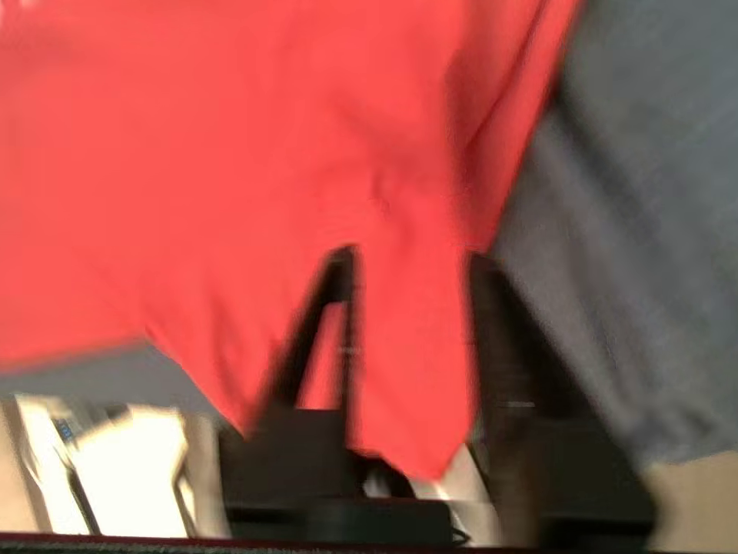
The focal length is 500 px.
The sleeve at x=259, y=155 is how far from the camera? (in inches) 8.3 in
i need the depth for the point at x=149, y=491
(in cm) 118.4 cm
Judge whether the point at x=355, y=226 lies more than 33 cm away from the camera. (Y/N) N
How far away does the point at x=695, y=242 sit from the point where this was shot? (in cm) 15.5 cm
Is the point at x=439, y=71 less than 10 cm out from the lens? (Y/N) N
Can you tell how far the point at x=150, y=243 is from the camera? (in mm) 252 mm
